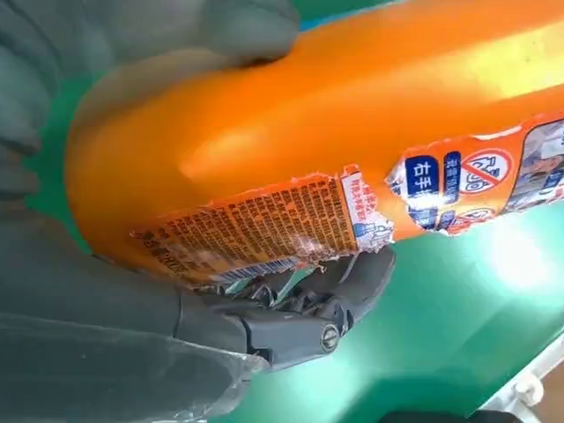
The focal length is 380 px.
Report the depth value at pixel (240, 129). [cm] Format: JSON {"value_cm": 9}
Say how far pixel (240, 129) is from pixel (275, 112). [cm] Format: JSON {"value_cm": 1}
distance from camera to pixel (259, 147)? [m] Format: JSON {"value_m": 0.09}
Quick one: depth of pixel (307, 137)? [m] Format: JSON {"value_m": 0.09}
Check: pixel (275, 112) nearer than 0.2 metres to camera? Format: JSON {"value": true}
